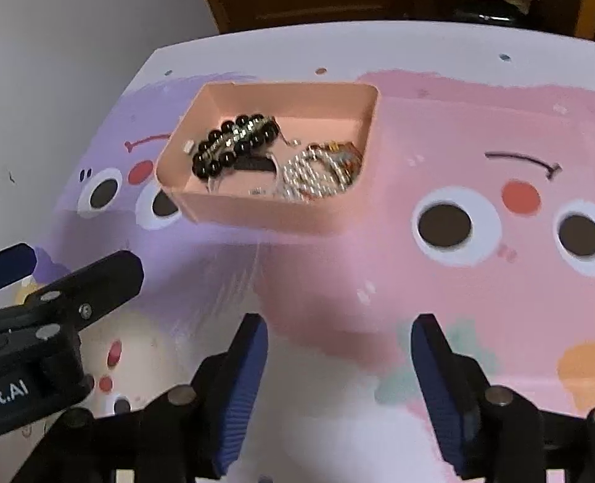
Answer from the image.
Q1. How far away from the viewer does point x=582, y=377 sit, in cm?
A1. The camera is 18.3 cm from point x=582, y=377.

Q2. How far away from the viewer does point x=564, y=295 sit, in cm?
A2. The camera is 21.4 cm from point x=564, y=295.

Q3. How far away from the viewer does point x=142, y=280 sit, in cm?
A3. The camera is 14.1 cm from point x=142, y=280.

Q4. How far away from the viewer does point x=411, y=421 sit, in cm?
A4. The camera is 20.6 cm from point x=411, y=421.

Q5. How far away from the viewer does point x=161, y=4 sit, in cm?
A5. The camera is 109.1 cm from point x=161, y=4.

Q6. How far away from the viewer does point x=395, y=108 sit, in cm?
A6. The camera is 33.5 cm from point x=395, y=108.

